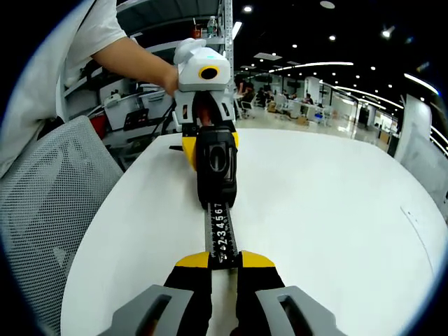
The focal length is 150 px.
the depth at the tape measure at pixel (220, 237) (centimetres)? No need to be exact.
It's about 12 cm away.
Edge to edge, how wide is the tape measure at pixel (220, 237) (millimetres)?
Probably around 25 mm.
